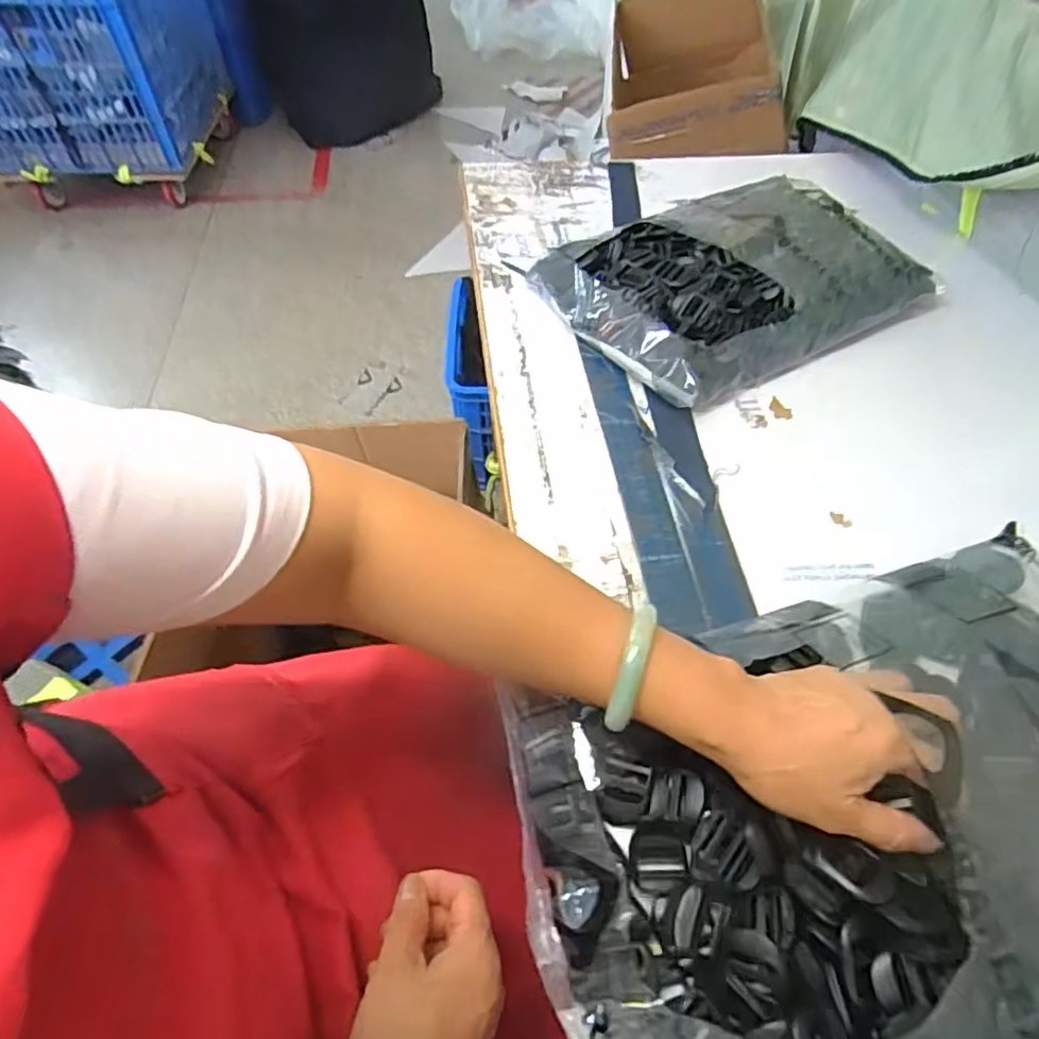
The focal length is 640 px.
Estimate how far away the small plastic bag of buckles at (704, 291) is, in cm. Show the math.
Opposite edges: (523, 274), (935, 294)
Real size ≈ 44.1 cm
Size in pixels = √((935 - 523)² + (294 - 274)²) = 412 px
Depth = focal length × real size / size in pixels = 640 × 44.1 / 412 = 68.5 cm
